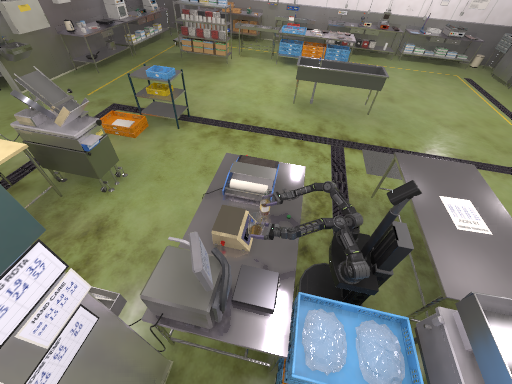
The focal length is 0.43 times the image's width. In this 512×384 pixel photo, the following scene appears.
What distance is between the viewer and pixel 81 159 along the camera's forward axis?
9.242ft

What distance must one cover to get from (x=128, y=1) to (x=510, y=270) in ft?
34.936

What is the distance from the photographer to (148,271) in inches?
97.57

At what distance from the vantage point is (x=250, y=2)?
864.9 cm

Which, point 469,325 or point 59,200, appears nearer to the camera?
point 469,325

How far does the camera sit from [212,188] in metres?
2.273

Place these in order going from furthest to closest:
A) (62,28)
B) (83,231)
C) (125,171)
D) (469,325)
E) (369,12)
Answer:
(369,12), (62,28), (125,171), (83,231), (469,325)

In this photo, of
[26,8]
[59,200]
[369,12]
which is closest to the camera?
[59,200]

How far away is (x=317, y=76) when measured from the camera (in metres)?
4.942

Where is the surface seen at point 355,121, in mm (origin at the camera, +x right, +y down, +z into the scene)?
(2154, -1526, 5048)

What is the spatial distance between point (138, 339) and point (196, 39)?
7854 mm

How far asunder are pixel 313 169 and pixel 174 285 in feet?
9.897

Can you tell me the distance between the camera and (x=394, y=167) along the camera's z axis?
13.074ft

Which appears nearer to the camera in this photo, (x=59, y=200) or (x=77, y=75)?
(x=59, y=200)

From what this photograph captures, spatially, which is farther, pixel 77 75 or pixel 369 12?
pixel 369 12

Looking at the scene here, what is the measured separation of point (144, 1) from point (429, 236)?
1029.1 centimetres

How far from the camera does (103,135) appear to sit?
296.7cm

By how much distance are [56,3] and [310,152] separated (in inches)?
263.75

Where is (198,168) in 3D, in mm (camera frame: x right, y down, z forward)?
(-907, -371, 3680)

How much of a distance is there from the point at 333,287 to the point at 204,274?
1583 mm

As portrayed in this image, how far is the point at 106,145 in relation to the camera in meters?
3.023

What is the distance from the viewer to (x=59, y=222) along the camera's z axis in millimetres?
2839

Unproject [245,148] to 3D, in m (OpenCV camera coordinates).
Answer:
(-0.186, -0.769, 4.125)
